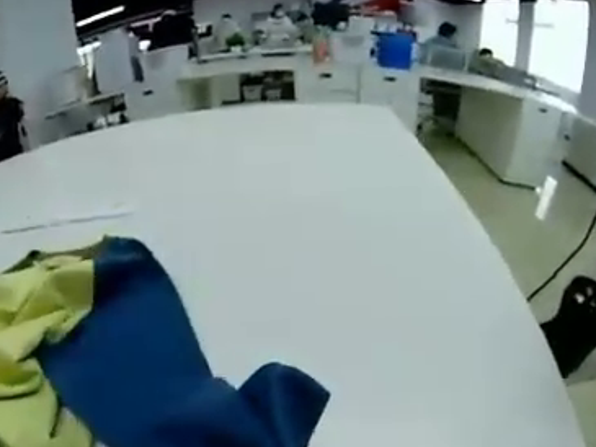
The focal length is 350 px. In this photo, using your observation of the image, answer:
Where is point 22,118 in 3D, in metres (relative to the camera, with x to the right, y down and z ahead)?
(-1.359, -0.641, 1.301)

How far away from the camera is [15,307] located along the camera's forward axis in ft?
0.783

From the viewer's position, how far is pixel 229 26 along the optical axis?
16.405ft

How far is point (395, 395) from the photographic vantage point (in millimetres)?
204

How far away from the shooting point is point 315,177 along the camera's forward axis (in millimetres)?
501

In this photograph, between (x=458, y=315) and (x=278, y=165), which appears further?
(x=278, y=165)

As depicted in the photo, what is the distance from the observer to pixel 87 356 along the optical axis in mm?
218

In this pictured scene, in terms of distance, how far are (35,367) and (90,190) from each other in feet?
1.363

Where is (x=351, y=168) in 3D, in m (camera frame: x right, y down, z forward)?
(0.083, -0.086, 0.529)

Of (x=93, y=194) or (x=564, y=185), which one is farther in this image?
(x=564, y=185)

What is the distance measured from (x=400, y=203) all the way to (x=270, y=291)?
0.228 meters

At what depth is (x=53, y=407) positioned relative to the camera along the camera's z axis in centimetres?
17.3

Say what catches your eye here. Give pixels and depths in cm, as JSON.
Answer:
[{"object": "desk", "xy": [392, 291], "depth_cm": 29.4}, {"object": "garment", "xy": [131, 372], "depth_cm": 20.5}]

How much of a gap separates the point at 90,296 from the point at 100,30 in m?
6.259

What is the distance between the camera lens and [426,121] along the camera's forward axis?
134.98 inches

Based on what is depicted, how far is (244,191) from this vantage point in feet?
1.538

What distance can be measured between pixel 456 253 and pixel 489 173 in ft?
8.752

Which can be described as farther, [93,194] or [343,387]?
[93,194]
